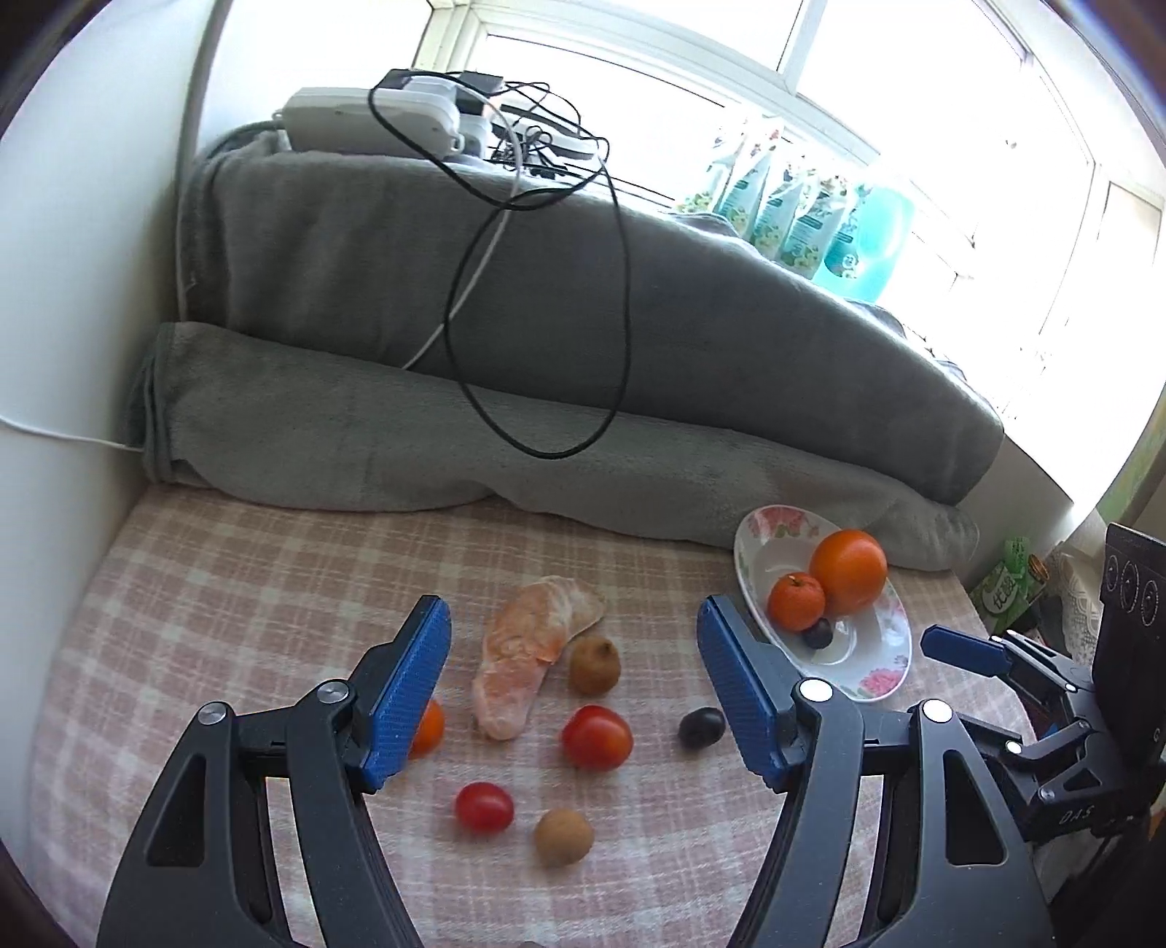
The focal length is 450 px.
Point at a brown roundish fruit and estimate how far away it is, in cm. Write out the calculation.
Position in the image: (595, 666)
Edge pixels: (569, 666), (621, 666)
Apparent size = 621 - 569 = 52 px
True size ≈ 2.6 cm
Distance = focal length * true size / apparent size = 450 * 2.6 / 52 = 22.5 cm
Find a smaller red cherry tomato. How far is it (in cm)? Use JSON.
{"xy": [483, 806], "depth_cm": 14.3}
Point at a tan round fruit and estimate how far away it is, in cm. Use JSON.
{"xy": [563, 837], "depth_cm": 14.1}
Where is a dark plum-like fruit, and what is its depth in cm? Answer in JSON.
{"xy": [702, 728], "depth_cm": 19.7}
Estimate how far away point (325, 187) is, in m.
0.187
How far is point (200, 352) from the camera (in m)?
0.197
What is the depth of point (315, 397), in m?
0.237
